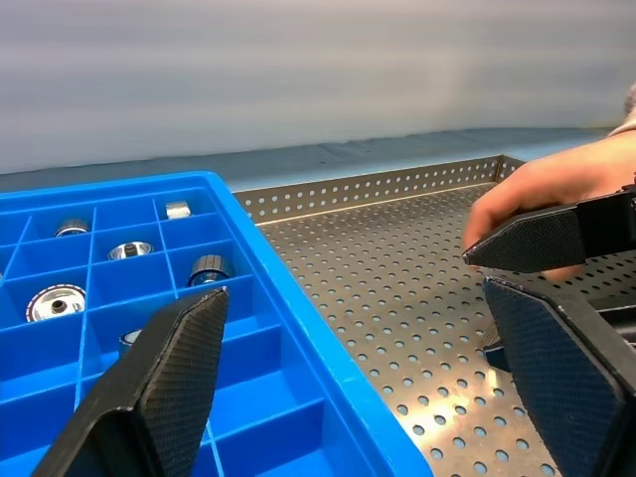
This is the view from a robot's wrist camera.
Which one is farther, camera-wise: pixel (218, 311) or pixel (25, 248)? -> pixel (25, 248)
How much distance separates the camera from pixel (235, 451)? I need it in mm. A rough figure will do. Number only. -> 176
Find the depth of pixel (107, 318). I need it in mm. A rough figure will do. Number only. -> 238
